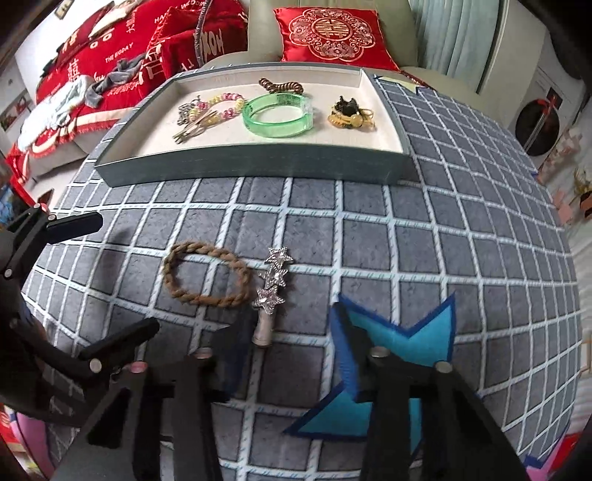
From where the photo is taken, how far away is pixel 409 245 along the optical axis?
0.15 m

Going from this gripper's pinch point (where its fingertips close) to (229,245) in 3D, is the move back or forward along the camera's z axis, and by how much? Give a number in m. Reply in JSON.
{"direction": "forward", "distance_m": 0.020}

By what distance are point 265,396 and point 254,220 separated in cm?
11.4

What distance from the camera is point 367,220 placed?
0.15m

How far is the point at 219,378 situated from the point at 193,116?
0.27m

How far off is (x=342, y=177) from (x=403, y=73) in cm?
73.7

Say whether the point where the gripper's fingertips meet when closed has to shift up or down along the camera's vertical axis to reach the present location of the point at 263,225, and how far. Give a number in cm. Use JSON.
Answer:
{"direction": "up", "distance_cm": 5.5}

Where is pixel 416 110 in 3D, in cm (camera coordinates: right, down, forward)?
(18.1, -20.3, 24.0)

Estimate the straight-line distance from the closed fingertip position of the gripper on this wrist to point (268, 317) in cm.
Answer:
1.3

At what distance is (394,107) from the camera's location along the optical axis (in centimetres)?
23.6

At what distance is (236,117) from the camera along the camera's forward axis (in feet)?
0.71

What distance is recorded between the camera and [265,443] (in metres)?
0.09

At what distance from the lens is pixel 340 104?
19.9cm

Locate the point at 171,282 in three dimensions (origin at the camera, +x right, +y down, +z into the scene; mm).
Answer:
(-78, 20, 135)

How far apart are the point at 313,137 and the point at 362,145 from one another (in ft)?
0.15

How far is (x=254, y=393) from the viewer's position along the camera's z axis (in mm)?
108

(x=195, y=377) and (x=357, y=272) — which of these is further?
(x=357, y=272)

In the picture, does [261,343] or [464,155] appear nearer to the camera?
[261,343]

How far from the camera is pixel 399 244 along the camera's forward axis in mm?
146

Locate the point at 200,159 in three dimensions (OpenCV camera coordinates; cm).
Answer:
(-6.9, -7.3, 15.7)

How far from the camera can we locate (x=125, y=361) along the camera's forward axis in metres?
0.09

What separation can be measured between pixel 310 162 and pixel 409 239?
91mm

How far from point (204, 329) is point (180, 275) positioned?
41 mm

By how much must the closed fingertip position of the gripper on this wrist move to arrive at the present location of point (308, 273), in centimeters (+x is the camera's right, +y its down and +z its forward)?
(1.0, -2.4, 1.0)

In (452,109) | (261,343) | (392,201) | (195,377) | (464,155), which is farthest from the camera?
(452,109)

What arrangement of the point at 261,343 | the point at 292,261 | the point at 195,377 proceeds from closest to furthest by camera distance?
the point at 195,377
the point at 261,343
the point at 292,261

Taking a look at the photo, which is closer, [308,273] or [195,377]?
[195,377]
